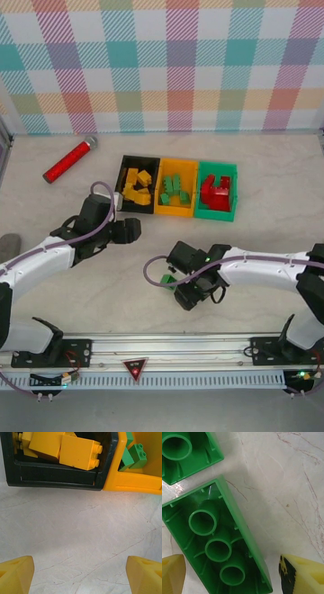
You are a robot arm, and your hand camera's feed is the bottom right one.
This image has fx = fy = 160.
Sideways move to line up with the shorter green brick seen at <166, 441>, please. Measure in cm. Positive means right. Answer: -2.9
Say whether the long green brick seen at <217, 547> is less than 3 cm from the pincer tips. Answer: yes
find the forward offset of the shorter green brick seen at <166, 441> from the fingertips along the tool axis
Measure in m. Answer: 0.006
